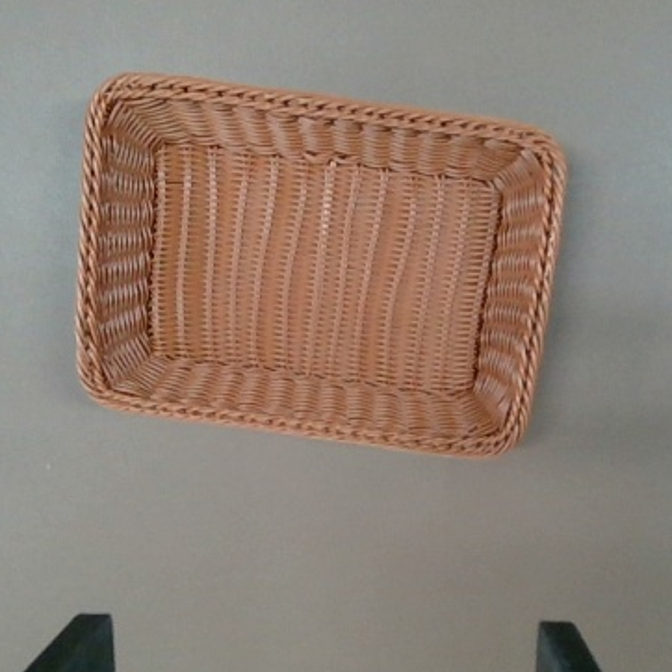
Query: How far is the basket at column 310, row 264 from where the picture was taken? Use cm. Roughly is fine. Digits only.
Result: 58
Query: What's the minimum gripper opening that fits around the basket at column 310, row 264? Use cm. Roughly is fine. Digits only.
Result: 24
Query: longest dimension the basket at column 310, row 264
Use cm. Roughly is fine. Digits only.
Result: 34
